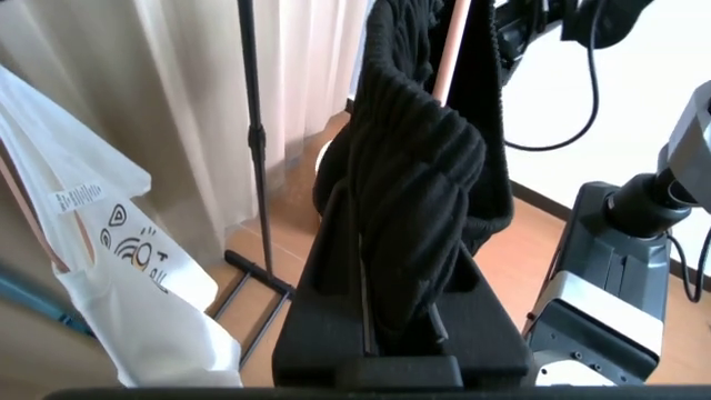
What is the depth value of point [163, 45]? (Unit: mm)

658 millimeters

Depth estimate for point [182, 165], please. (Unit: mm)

890 millimeters

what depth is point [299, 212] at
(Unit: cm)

155.1 centimeters

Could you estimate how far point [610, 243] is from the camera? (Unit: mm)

578 millimeters

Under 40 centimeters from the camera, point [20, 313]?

No

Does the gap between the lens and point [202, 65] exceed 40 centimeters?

Yes

